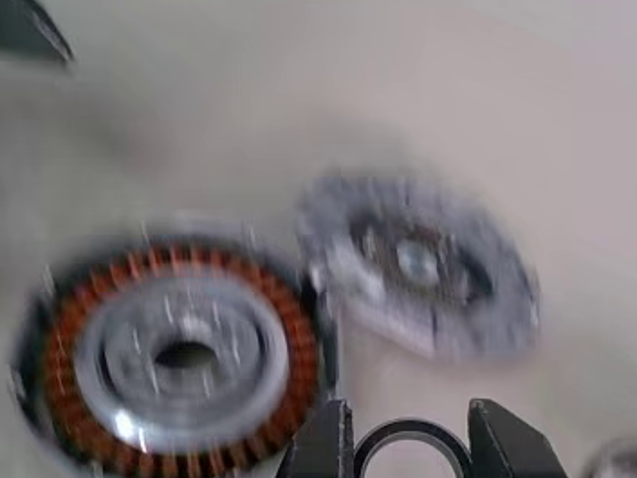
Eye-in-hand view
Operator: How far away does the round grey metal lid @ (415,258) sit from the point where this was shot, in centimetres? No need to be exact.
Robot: Approx. 23 centimeters.
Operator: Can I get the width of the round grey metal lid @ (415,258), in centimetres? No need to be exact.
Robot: Approx. 9 centimeters.
